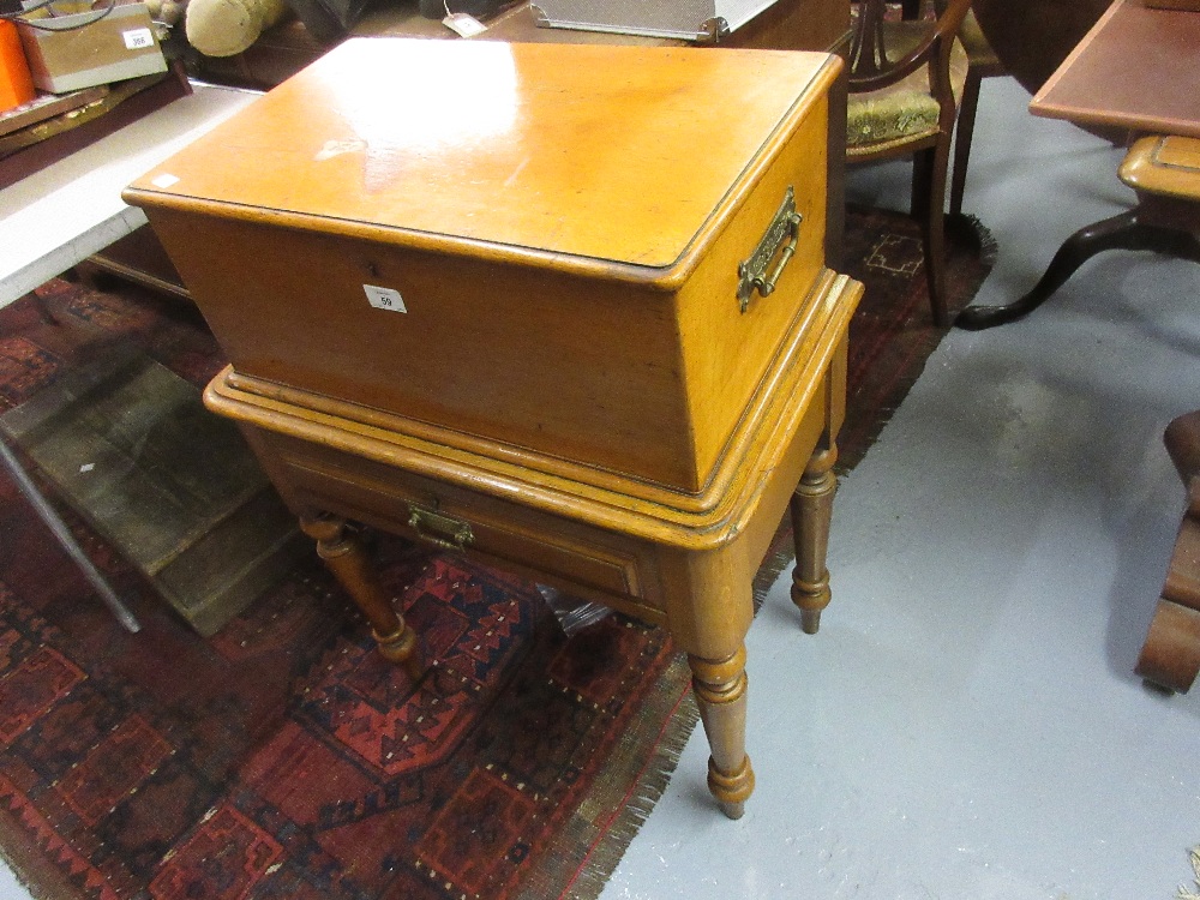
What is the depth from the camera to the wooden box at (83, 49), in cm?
137.9
